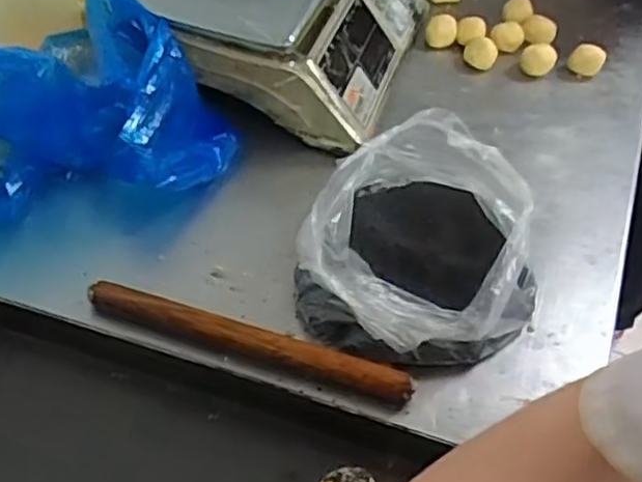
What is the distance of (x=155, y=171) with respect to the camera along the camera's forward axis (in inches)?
27.61

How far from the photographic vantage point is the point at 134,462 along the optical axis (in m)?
0.571

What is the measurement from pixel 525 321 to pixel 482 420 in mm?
101

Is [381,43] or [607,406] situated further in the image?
[381,43]

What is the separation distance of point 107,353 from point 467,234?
35.5 centimetres

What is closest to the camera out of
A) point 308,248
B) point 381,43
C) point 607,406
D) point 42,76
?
point 607,406

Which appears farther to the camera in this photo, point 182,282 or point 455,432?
point 182,282

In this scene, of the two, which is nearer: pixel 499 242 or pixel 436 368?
pixel 436 368

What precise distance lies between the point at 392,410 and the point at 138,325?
236 mm

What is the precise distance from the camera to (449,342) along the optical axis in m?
0.615

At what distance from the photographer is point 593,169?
0.846 metres

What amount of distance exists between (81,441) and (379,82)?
520 mm

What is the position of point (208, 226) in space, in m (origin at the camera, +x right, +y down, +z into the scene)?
(-0.112, -0.015, 0.723)

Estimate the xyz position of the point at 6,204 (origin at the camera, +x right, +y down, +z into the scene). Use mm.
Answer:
(-310, -36, 710)

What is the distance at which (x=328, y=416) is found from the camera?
576 mm

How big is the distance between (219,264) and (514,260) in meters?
0.278

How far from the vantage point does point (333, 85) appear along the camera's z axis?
78.4cm

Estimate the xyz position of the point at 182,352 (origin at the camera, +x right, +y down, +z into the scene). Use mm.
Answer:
(-126, 101, 656)

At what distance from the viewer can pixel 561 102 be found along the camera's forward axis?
0.931m

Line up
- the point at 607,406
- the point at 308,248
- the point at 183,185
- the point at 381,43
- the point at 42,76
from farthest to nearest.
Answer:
1. the point at 381,43
2. the point at 183,185
3. the point at 42,76
4. the point at 308,248
5. the point at 607,406

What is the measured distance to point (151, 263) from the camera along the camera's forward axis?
702 millimetres

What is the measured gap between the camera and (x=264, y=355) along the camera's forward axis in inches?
24.33

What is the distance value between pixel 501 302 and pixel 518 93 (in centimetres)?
42.3
